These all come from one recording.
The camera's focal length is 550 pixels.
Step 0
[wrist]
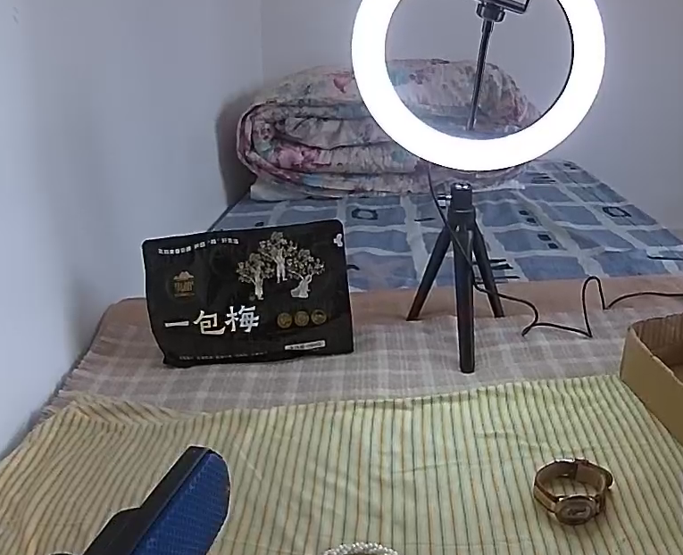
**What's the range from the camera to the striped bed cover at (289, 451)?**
About 18.7 in.

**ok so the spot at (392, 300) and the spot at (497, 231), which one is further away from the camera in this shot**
The spot at (497, 231).

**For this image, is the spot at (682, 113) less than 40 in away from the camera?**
No.

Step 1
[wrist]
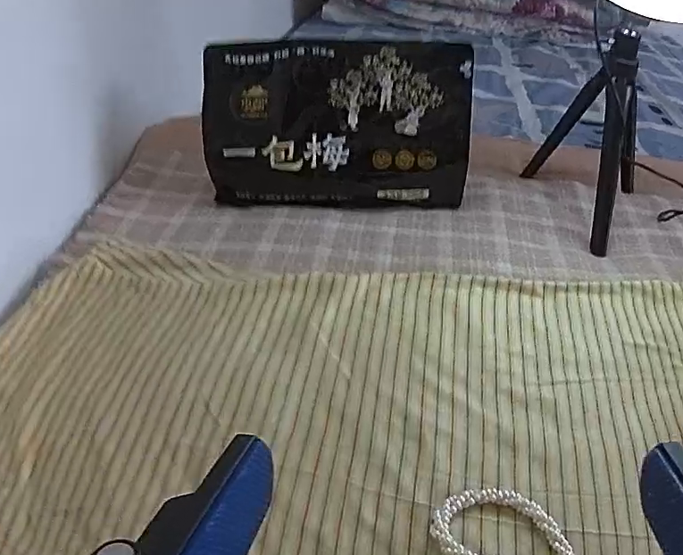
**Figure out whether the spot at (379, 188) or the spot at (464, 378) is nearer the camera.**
The spot at (464, 378).

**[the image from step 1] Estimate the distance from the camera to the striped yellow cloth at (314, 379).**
About 13.3 in.

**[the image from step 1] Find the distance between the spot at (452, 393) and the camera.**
About 12.9 in.

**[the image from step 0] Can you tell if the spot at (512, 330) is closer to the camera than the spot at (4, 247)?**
No.

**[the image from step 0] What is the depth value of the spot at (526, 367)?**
About 22.1 in.

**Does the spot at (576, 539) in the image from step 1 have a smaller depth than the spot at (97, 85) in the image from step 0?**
Yes.

